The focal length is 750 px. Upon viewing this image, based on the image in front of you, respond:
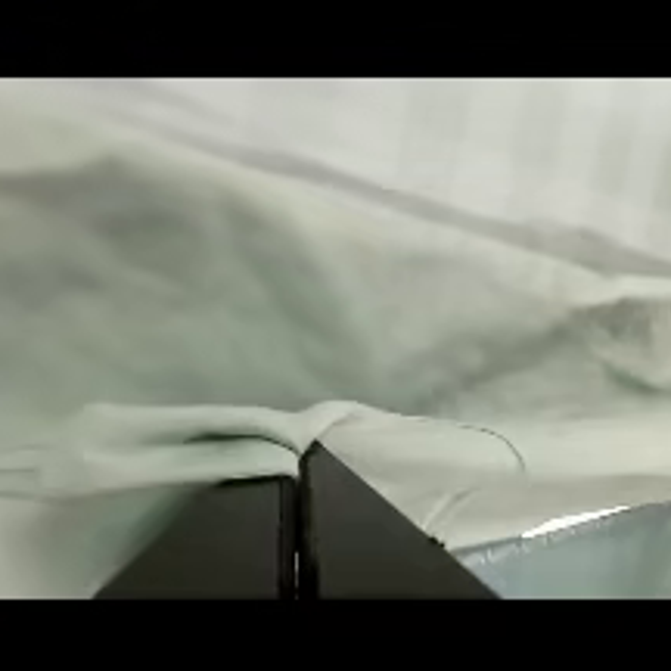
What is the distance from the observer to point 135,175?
9.27 inches

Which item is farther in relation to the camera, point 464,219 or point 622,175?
point 622,175

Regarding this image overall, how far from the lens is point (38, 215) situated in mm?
219

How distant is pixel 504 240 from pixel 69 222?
22.2 centimetres

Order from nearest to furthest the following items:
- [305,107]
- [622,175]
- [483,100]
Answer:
1. [305,107]
2. [483,100]
3. [622,175]

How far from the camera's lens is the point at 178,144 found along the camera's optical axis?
244 mm

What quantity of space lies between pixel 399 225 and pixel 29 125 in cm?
16.0

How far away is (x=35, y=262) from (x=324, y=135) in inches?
4.72

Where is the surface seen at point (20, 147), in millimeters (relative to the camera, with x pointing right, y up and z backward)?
(-90, 54, -211)

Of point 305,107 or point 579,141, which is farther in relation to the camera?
point 579,141

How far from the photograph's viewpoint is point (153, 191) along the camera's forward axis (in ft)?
0.790

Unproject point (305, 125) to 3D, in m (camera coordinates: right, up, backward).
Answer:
(-0.011, 0.078, -0.278)

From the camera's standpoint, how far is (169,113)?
24.1 centimetres

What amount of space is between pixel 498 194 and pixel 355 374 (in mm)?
117

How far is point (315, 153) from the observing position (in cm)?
28.4

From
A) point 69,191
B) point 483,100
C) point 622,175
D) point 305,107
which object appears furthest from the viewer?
point 622,175

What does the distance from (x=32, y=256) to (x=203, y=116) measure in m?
0.074

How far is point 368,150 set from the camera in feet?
0.988

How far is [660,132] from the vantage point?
0.448 metres

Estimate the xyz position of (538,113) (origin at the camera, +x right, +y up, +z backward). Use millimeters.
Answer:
(99, 108, -370)

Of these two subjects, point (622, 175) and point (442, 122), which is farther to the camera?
point (622, 175)

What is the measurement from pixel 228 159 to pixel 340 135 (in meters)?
0.052

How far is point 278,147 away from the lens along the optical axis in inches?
10.70
